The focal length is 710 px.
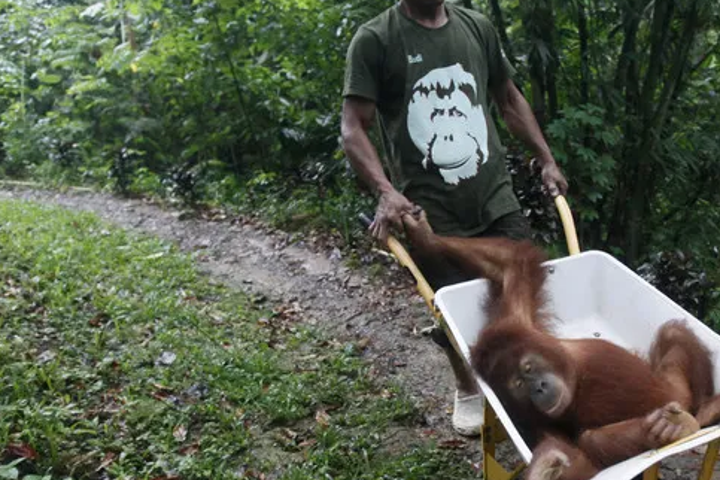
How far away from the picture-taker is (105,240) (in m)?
6.60

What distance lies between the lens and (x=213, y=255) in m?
6.81

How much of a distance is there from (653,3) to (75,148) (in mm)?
9108

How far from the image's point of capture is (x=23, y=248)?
5844 mm

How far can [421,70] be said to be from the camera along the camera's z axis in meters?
2.99

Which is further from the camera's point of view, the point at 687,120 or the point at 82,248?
the point at 82,248

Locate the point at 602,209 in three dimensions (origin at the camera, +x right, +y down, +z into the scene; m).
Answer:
(1.70, -0.22, 4.79)

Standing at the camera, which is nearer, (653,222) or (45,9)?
(653,222)

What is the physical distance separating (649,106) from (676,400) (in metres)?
2.67

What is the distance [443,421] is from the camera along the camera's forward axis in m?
3.61

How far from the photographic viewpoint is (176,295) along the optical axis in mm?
5255

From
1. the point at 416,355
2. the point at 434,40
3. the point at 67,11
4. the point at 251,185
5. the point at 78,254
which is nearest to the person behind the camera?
the point at 434,40

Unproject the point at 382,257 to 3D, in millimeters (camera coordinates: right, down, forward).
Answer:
(217, 153, 5993)

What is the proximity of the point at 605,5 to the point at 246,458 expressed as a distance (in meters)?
3.70

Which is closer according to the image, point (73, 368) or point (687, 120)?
point (73, 368)

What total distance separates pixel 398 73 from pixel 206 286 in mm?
3095

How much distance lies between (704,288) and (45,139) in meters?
10.4

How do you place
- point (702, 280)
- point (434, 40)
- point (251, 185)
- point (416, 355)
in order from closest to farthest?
point (434, 40), point (702, 280), point (416, 355), point (251, 185)

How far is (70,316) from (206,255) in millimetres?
2204

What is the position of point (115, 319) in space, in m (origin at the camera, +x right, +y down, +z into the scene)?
(-1.44, 0.51, 4.69)

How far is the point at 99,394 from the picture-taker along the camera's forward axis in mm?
3722

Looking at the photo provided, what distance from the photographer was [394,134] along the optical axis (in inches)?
123

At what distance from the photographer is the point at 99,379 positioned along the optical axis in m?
3.86
